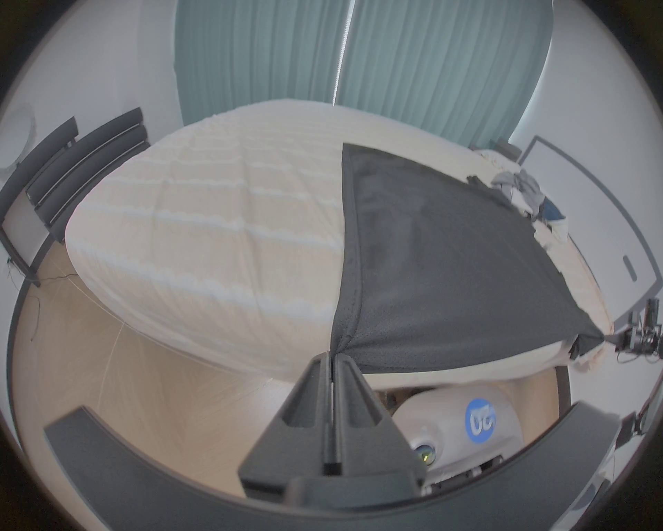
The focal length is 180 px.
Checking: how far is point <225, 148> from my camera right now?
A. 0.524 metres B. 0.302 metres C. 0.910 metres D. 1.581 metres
B. 0.302 metres
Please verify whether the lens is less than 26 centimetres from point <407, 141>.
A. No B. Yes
A. No
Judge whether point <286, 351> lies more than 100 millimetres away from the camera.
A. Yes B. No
A. Yes
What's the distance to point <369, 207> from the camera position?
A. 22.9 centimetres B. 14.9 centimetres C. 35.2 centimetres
A. 22.9 centimetres
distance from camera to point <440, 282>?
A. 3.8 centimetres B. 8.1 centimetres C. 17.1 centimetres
C. 17.1 centimetres
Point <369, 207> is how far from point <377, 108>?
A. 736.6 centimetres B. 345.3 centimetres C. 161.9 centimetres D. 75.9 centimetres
C. 161.9 centimetres
